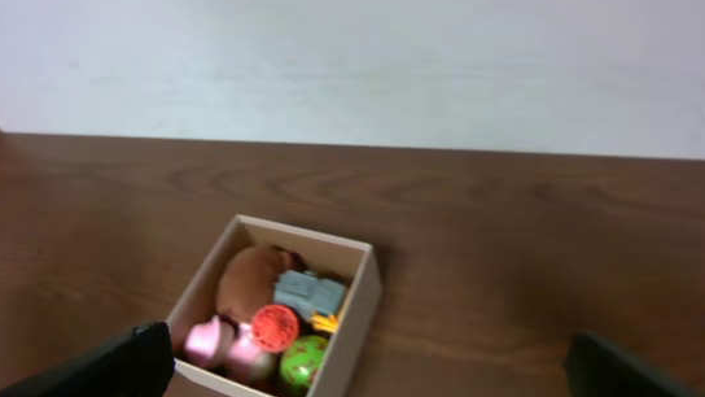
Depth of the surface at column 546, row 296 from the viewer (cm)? 50.8
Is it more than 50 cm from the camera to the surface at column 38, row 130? Yes
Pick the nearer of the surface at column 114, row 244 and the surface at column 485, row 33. surface at column 485, row 33
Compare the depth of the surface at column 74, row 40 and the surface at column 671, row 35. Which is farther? surface at column 74, row 40
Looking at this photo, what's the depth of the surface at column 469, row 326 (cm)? 50.0
